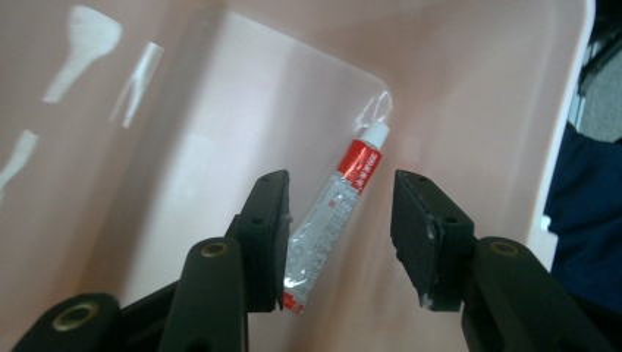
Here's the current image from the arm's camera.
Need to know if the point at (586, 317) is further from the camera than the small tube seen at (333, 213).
no
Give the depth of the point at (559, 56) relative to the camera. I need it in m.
about 0.108 m
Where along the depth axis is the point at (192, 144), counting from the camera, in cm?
about 19.2 cm
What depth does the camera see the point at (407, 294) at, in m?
about 0.145 m
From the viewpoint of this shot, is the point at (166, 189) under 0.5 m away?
yes
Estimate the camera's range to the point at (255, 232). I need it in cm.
about 7.3 cm
